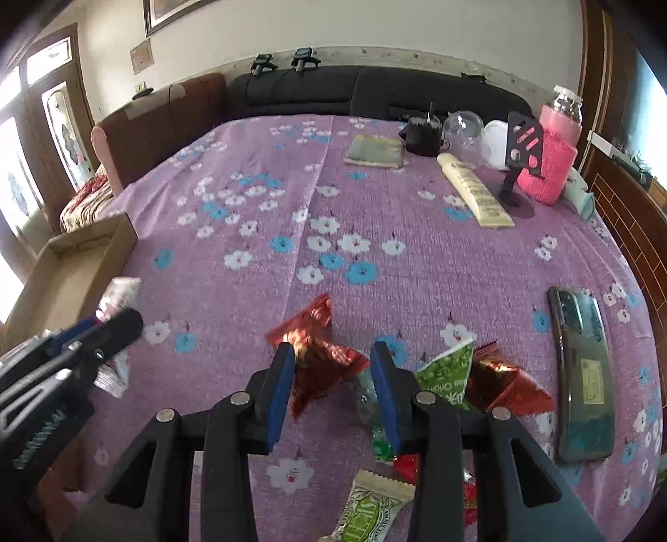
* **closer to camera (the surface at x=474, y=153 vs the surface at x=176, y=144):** The surface at x=474, y=153
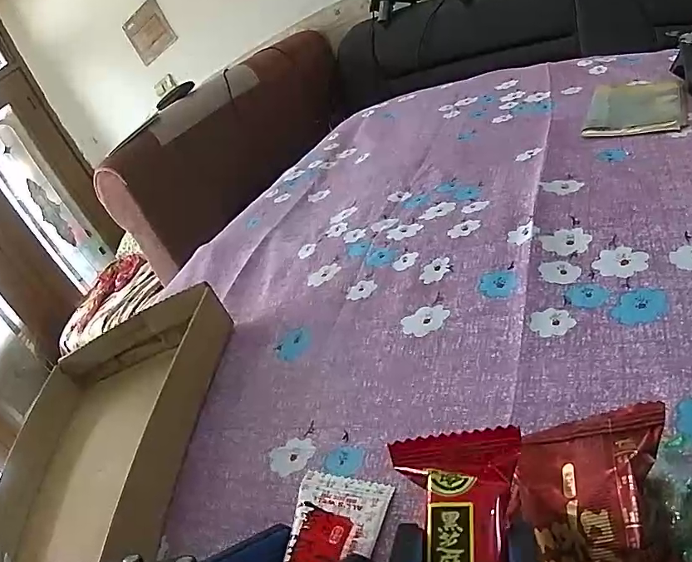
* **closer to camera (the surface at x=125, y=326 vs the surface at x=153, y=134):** The surface at x=125, y=326
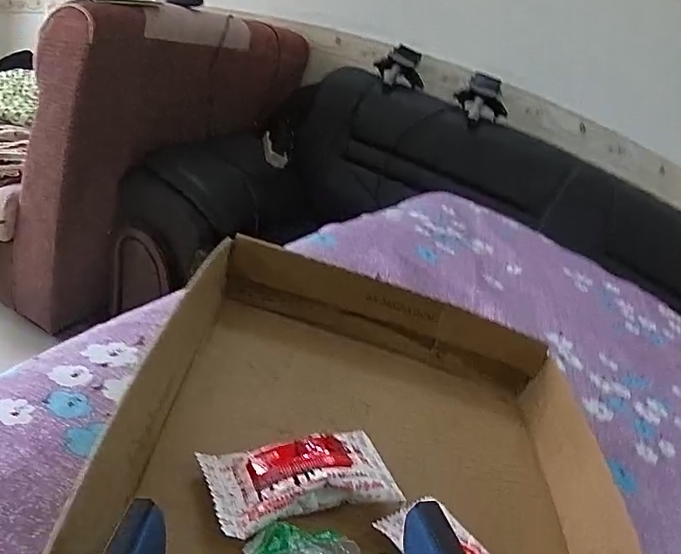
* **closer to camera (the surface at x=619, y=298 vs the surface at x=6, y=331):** The surface at x=619, y=298
